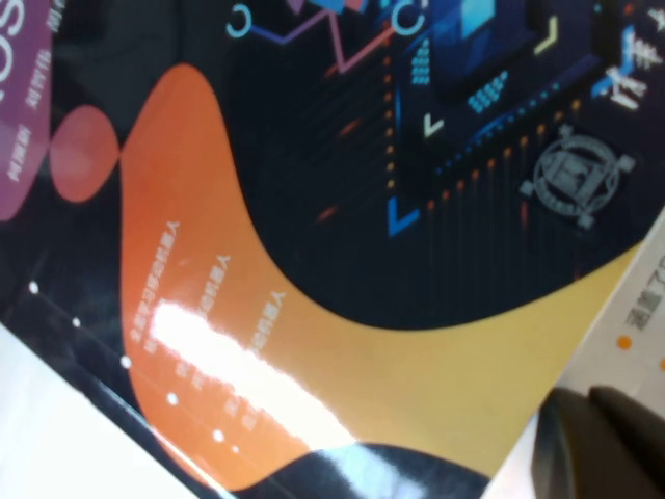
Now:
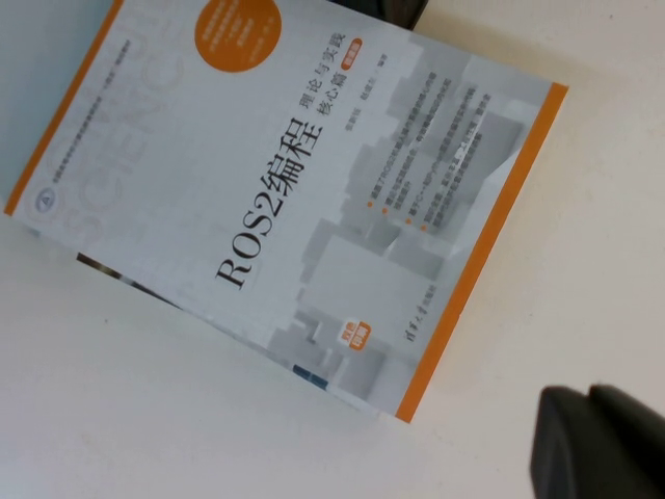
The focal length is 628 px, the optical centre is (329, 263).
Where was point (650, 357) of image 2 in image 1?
out of view
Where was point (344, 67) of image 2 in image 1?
out of view
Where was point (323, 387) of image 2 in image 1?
out of view
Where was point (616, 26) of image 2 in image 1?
out of view
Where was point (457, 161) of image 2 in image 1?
out of view
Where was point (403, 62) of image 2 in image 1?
out of view
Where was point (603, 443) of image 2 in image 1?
on the gripper
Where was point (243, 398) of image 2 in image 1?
out of view
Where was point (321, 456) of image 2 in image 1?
out of view
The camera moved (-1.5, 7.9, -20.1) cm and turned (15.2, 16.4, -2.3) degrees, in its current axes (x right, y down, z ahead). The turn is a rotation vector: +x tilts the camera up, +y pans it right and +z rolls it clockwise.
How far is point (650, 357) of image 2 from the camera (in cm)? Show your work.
Match in image 1: out of view, so can't triangulate
Depth by eye: about 34.6 cm
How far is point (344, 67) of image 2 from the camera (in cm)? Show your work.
Match in image 1: out of view, so can't triangulate
Depth by eye: about 35.8 cm
